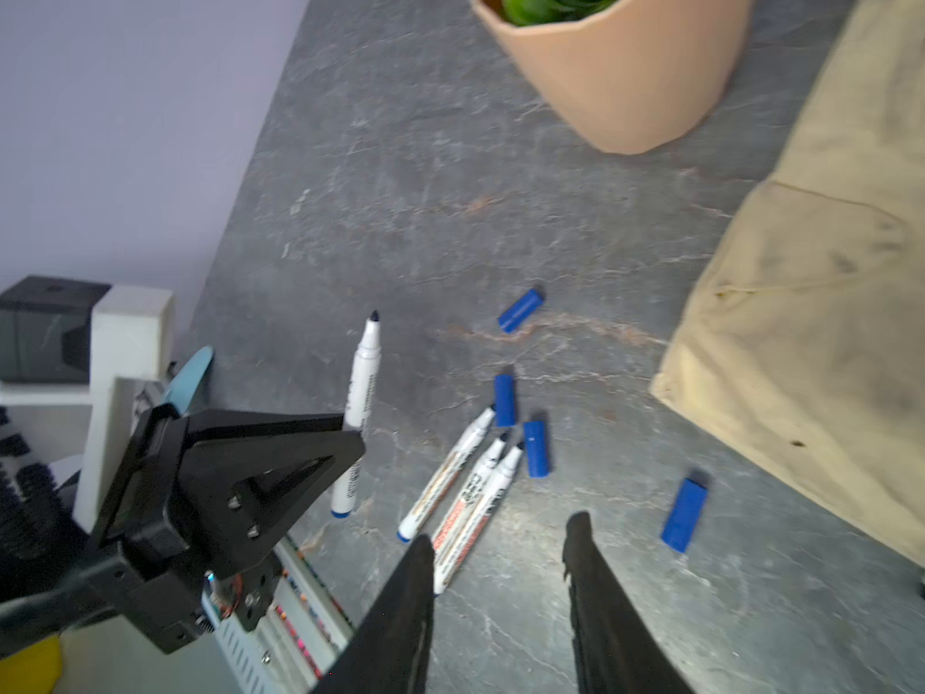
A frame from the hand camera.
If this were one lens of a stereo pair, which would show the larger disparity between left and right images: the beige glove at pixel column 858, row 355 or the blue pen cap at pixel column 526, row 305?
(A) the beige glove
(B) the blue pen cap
A
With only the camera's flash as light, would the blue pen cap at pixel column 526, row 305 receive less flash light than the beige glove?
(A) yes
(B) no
A
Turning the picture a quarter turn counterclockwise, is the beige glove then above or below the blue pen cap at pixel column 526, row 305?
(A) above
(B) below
A
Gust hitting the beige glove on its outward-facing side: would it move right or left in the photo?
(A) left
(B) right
A
